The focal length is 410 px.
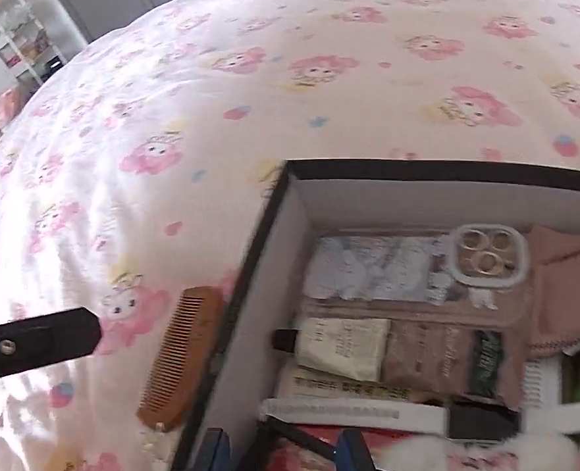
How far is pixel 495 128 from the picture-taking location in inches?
14.25

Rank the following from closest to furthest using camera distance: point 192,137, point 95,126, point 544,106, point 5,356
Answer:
point 5,356, point 544,106, point 192,137, point 95,126

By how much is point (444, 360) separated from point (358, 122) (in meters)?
0.285

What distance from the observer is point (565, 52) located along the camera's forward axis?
441 mm

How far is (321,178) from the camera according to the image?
260mm

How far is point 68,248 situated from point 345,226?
0.322 m

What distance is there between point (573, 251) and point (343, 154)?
0.754 ft

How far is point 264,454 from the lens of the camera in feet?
0.652

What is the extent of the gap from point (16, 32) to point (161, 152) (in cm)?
226.4

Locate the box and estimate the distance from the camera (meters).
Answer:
[261, 252], 0.231 meters

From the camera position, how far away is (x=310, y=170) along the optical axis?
0.258 meters

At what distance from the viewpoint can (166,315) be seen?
1.068 ft

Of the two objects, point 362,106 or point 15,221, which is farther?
point 15,221

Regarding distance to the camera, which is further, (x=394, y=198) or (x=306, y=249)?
(x=306, y=249)

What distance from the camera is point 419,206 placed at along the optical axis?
24.9 centimetres

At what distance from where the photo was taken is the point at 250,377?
0.214m

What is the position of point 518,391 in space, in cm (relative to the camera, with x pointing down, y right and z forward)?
(7.2, 11.7, 17.1)

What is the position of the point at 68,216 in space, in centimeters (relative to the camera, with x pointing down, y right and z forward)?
(-3.8, -27.4, 45.9)
